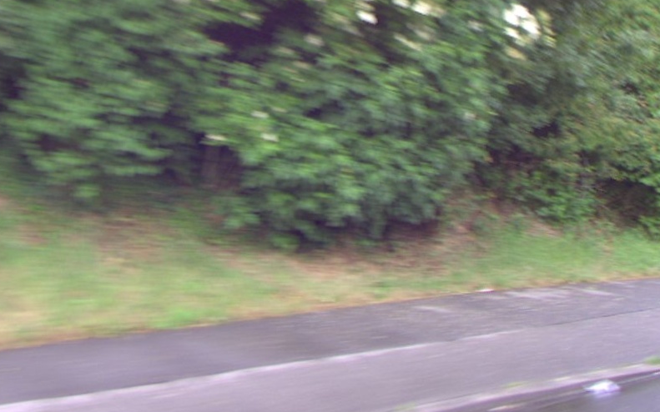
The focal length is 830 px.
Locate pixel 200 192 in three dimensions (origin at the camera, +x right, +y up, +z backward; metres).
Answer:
(-1.46, 0.15, -9.30)

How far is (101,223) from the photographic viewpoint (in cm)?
808

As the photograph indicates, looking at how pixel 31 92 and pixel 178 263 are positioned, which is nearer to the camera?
pixel 31 92

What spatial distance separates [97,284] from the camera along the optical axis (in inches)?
275

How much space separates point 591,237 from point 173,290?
7807 millimetres

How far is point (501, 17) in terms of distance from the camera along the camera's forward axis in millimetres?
9065

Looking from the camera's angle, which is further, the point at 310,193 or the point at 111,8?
the point at 310,193

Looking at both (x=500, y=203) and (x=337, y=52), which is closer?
(x=337, y=52)

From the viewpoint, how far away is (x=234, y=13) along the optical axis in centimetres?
800

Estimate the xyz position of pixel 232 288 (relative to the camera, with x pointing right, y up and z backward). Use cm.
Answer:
(-91, -73, -765)

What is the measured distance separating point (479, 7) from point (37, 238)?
5.20 m

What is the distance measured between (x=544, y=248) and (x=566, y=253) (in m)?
0.45

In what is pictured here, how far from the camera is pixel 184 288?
734 centimetres

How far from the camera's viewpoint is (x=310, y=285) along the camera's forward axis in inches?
326

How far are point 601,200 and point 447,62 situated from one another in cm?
616

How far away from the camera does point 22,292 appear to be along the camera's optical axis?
647 centimetres

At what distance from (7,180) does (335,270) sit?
3.66 meters

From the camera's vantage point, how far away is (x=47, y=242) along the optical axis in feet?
24.8

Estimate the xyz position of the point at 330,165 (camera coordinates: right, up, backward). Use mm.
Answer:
(-20, 390, -8364)

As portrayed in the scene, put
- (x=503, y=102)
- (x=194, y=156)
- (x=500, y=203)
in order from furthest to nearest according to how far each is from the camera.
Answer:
1. (x=500, y=203)
2. (x=503, y=102)
3. (x=194, y=156)

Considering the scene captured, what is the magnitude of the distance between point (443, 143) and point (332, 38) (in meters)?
2.13

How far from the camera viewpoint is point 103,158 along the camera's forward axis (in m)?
7.64

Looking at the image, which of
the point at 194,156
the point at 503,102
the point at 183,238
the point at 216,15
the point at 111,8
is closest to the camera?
the point at 111,8
